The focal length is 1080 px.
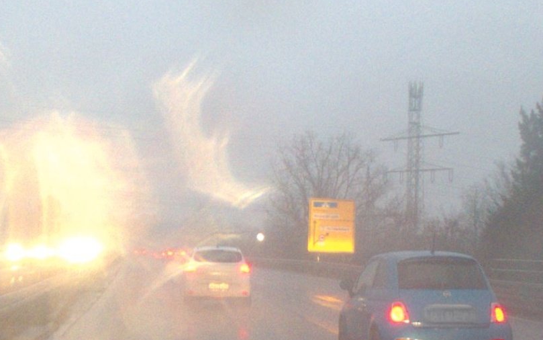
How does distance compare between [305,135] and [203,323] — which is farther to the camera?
[305,135]

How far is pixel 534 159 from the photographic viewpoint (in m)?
11.9

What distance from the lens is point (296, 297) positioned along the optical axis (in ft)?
233

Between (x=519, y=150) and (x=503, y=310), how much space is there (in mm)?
1651

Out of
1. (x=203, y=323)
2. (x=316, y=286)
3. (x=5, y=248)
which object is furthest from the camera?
(x=316, y=286)

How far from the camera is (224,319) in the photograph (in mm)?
25998

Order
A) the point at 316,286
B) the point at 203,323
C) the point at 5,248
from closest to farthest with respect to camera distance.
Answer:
1. the point at 203,323
2. the point at 5,248
3. the point at 316,286

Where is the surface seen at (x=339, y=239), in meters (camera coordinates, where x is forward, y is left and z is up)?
(71.33, -4.46, -4.37)

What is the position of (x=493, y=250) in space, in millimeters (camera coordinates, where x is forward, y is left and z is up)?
(12036, -2428, -853)

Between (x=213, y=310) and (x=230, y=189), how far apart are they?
150 ft

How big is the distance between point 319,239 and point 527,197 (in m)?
59.4

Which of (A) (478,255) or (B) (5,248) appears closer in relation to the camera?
(A) (478,255)

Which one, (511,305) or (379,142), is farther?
(379,142)

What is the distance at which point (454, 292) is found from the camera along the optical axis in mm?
11885

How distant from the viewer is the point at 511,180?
11.9 m

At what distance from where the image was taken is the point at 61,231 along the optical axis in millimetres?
34286

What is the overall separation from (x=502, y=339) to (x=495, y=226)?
1.17 m

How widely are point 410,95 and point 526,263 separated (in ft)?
196

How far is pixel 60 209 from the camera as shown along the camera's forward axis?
112 ft

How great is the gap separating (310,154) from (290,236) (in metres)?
5.24

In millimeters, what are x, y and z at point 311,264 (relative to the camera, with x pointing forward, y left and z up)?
(71130, -2601, -5912)

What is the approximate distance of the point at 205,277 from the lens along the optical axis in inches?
1023

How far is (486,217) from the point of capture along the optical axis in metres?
11.9
